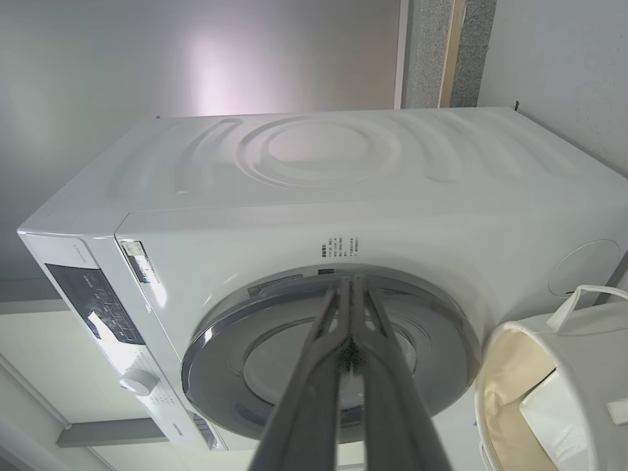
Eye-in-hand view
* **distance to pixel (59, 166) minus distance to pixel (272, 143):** 71.9 centimetres.
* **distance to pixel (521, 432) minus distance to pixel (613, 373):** 20.5 centimetres.
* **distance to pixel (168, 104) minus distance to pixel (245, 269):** 75.9 centimetres.
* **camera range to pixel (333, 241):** 41.8 centimetres.
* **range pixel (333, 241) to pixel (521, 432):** 50.2 centimetres.
